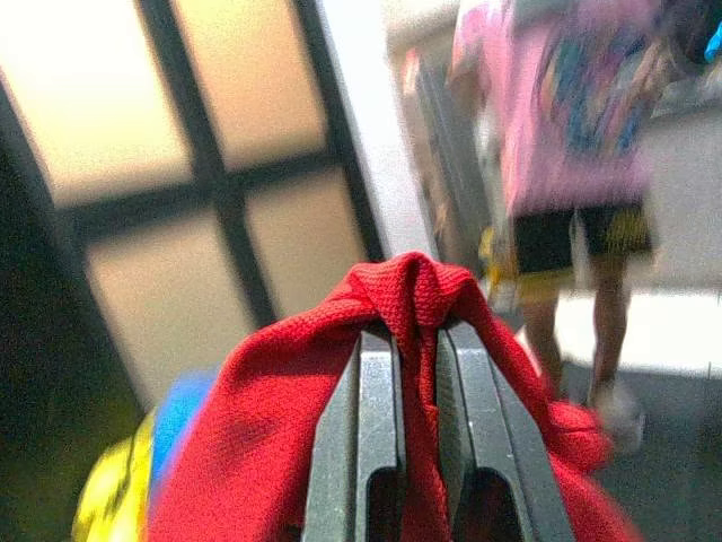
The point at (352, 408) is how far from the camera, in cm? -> 8
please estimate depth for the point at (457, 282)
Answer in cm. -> 10
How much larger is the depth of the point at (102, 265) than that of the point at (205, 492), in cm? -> 77
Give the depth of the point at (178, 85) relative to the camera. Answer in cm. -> 102
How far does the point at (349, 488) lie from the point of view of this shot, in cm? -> 7
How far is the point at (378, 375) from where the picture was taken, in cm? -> 8
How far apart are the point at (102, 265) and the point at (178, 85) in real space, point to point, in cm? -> 44
